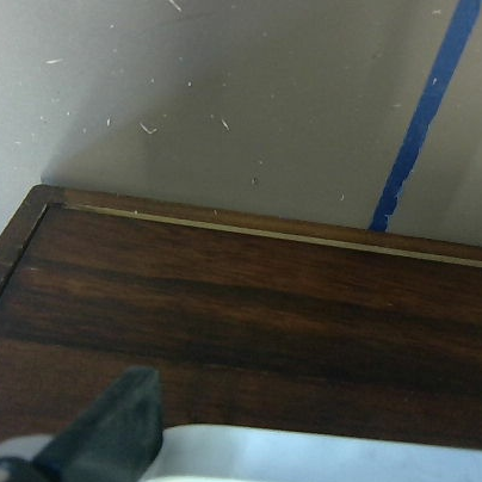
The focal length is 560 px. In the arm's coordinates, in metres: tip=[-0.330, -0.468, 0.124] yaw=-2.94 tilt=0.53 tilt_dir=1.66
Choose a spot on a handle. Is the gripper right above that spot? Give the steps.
Handle: at (329, 470)
Spot straight below the gripper: (324, 113)
Error right in the image ≈ 0.003 m
Error up in the image ≈ -0.008 m
Image right, in the arm's axes = (cos(yaw), sin(yaw)) = (cos(-2.94), sin(-2.94)) = (-0.980, -0.200)
Image up, in the arm's axes = (-sin(yaw), cos(yaw)) = (0.200, -0.980)
Move = error right · image right + error up · image up = 0.003 · (-0.980, -0.200) + (-0.008) · (0.200, -0.980) = (-0.005, 0.007) m
Target = tip + move = (-0.330, -0.468) + (-0.005, 0.007) = (-0.335, -0.461) m
Distance to move = √((-0.005)² + 0.007²) = 0.009 m
Lined up (within 0.02 m)? 0.009 < 0.02, so yes
